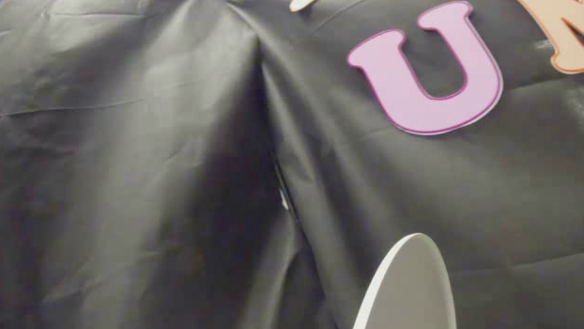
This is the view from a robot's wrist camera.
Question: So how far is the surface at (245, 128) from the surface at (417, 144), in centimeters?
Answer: 34.5 cm

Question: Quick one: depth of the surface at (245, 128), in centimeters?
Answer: 60.2 cm

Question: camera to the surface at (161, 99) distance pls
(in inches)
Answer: 20.4 in

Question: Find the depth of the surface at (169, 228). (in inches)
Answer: 15.1 in

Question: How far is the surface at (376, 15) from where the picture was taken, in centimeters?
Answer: 63.2 cm

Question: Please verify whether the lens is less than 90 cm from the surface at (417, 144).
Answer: yes

